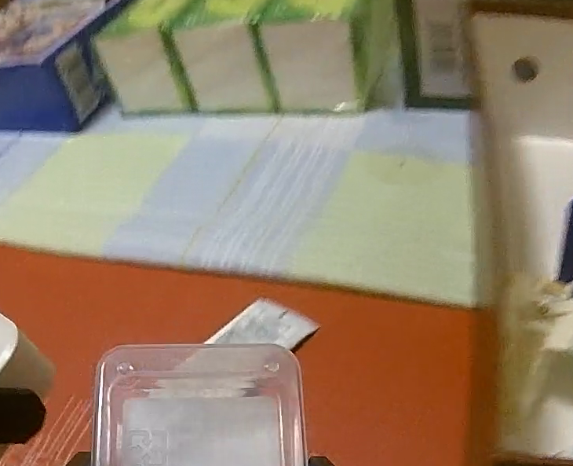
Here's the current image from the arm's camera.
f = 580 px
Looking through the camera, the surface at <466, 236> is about 38 cm away.
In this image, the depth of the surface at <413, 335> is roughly 33 cm.
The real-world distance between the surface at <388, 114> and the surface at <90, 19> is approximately 32 cm.
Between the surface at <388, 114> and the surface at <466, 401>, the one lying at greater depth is the surface at <388, 114>.
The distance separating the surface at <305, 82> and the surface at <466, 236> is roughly 20 cm.
